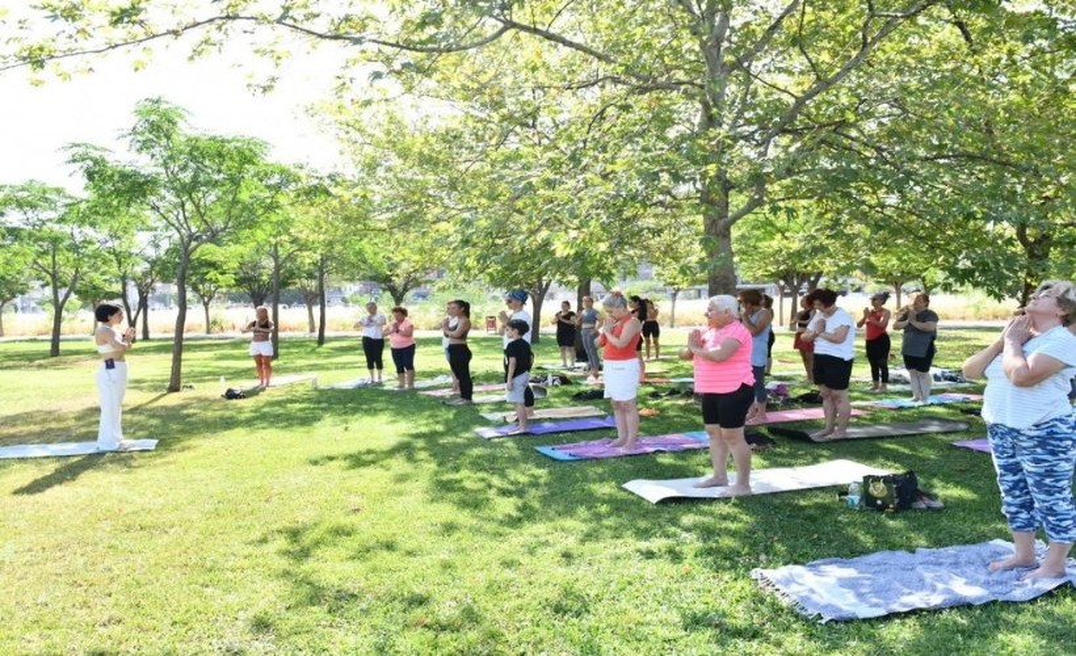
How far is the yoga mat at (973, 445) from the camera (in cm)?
775.8
